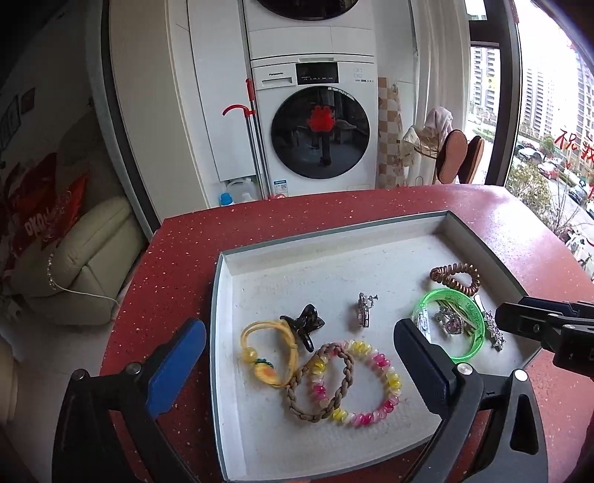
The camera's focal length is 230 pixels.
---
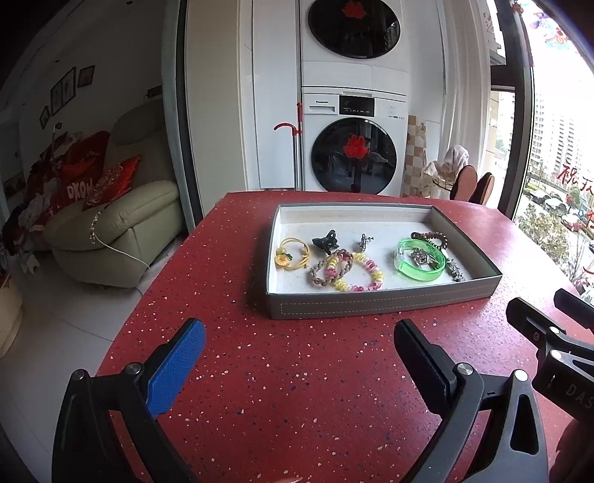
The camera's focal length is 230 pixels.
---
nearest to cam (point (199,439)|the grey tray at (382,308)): point (199,439)
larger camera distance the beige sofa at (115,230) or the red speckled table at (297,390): the beige sofa
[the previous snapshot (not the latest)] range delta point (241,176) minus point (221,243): 842 mm
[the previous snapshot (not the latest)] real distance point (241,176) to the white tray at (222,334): 1113 mm
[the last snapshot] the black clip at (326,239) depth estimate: 305 mm
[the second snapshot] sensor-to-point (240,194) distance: 528 mm
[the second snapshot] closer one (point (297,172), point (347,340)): point (347,340)
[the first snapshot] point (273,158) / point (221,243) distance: 911 mm
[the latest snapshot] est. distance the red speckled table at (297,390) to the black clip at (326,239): 197 mm
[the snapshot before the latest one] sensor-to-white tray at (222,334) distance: 177 mm
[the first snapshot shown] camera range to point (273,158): 1085 mm
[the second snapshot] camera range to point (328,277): 265 mm
